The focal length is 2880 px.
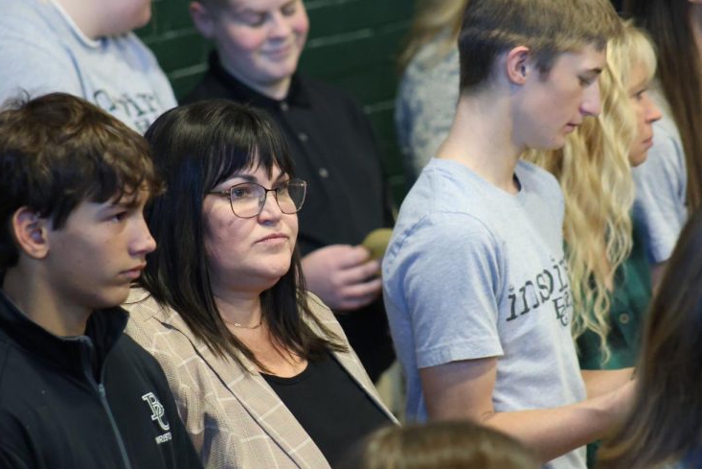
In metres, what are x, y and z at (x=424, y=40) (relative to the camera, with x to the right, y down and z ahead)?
(0.21, -0.55, 8.19)

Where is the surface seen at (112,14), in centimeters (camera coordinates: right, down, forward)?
(-58, -53, 701)

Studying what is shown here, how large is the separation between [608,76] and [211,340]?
1.61m

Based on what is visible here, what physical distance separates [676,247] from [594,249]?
7.38 ft

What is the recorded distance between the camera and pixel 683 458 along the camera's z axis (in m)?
4.07

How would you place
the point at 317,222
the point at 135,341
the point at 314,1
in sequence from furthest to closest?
the point at 314,1 → the point at 317,222 → the point at 135,341

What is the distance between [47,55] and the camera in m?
6.62

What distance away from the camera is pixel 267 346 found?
547cm

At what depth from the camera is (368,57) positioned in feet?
31.3

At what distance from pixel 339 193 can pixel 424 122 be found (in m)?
0.51

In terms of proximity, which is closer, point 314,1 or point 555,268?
point 555,268

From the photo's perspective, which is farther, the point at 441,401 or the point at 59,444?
the point at 441,401

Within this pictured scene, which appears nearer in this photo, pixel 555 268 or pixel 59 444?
pixel 59 444

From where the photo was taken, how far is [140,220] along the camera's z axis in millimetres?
4862

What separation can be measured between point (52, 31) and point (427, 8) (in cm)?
174

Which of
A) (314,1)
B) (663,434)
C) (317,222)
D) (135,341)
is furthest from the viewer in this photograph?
(314,1)

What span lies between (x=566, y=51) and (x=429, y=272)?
537 millimetres

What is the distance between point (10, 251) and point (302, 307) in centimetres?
101

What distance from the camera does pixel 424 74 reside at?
26.4 ft

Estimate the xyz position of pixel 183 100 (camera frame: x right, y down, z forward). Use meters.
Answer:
(-0.48, -0.39, 8.31)

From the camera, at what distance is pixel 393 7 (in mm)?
9584

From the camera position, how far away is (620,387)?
218 inches

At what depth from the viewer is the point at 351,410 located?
17.9 ft
